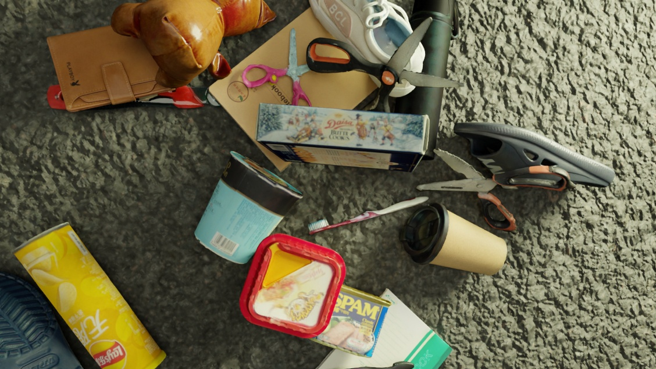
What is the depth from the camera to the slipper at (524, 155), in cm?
80.0
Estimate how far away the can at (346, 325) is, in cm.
75.1
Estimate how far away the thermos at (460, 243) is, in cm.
78.5
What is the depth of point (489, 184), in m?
0.766
